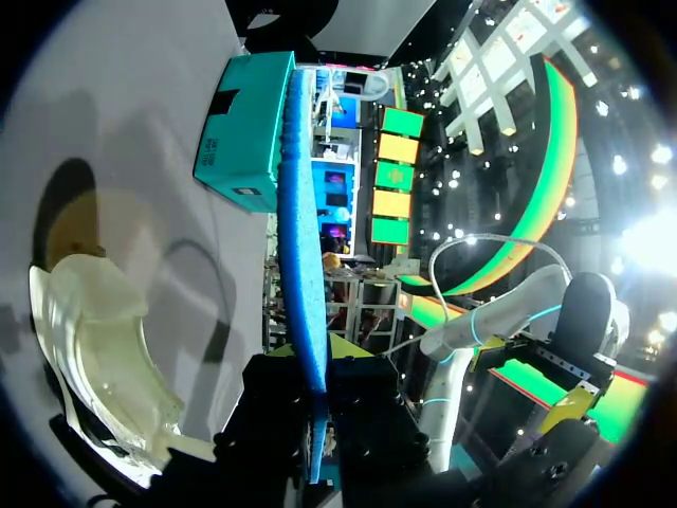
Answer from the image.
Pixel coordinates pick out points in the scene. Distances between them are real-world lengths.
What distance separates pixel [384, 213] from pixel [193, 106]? 6701 mm
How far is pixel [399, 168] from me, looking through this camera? 6410 mm
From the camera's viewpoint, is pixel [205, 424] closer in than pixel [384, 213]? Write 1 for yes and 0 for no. 1
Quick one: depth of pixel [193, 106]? 255 mm
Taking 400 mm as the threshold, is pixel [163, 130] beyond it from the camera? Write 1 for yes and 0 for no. 0
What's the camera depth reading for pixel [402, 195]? 6557 mm
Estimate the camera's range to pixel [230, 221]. 511 mm
